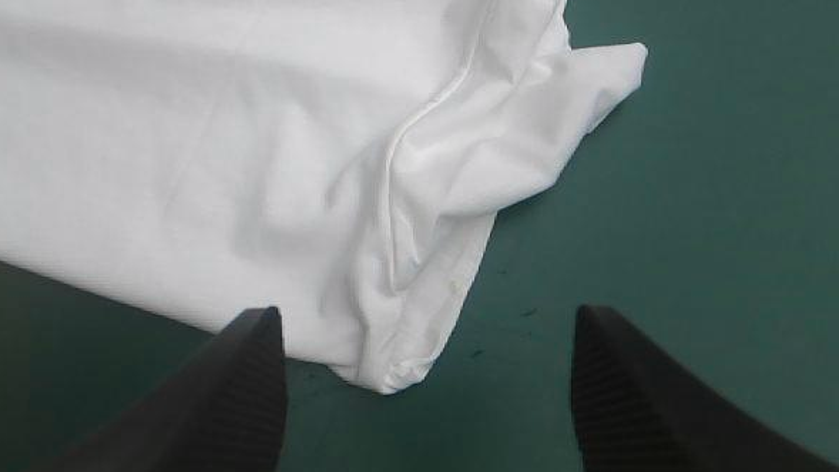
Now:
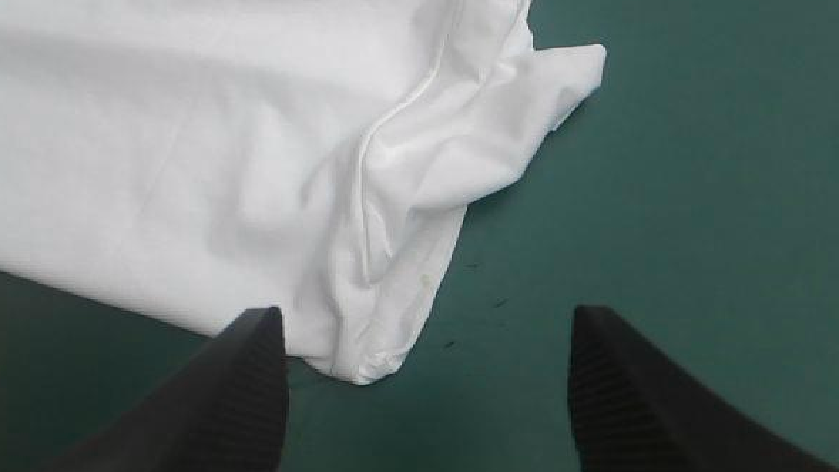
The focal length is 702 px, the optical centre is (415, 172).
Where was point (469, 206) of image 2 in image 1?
[499, 212]
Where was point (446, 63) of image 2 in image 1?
[478, 62]
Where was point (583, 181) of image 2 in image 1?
[619, 187]
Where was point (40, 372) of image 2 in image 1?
[62, 372]
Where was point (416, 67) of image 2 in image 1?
[447, 66]
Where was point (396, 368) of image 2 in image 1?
[421, 377]
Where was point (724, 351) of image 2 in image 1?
[765, 368]
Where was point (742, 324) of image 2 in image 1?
[785, 340]
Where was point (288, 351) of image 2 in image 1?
[312, 357]
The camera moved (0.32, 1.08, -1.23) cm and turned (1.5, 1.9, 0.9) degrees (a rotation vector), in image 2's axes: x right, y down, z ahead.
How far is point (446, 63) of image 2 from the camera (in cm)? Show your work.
In image 1: (478, 62)
Lens distortion: small
Without the rotation = (478, 62) rotated by (-1.5, -1.9, -0.9) degrees = (453, 80)
Disparity in y = 80 - 63 = 17 px
Pixels from centre = 80 - 172 = -92 px
Depth = (focal length * move down - pixels from centre * move ahead) / disparity = (702 * 1.08 - (-92) * (-1.23)) / 17 = (758.16 - 113.16) / 17 = 645 / 17 = 37.9 cm
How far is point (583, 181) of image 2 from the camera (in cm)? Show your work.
In image 1: (619, 187)
Lens distortion: small
Without the rotation = (619, 187) rotated by (-1.5, -1.9, -0.9) degrees = (594, 202)
Disparity in y = 202 - 181 = 21 px
Pixels from centre = 202 - 172 = 30 px
Depth = (focal length * move down - pixels from centre * move ahead) / disparity = (702 * 1.08 - 30 * (-1.23)) / 21 = (758.16 - (-36.9)) / 21 = 795.06 / 21 = 37.9 cm
